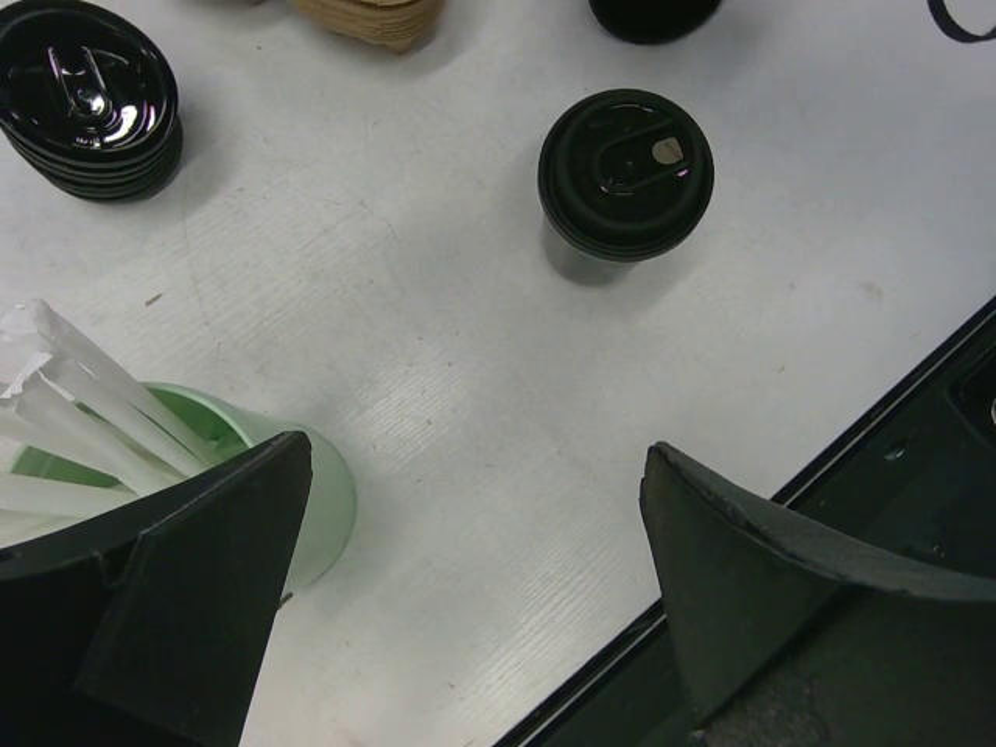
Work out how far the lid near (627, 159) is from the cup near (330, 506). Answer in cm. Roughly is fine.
23 centimeters or so.

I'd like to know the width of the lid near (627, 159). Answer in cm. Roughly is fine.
9 centimeters or so.

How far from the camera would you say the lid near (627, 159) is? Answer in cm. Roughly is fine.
Maybe 30 centimeters.

